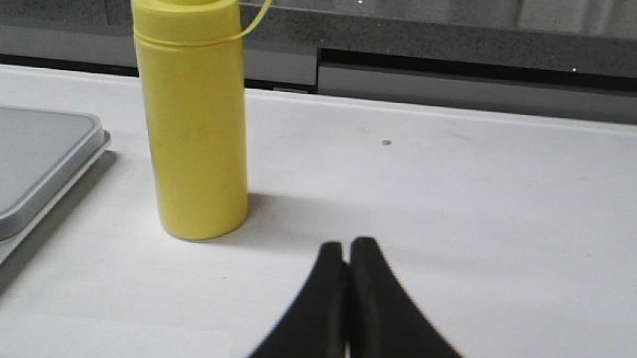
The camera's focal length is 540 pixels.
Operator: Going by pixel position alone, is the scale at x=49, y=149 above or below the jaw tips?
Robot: above
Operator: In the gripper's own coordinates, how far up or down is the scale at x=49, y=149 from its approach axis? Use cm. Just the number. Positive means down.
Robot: 7.8
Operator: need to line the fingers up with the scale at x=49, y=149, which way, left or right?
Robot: left
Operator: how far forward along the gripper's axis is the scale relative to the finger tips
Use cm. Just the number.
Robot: 26.6
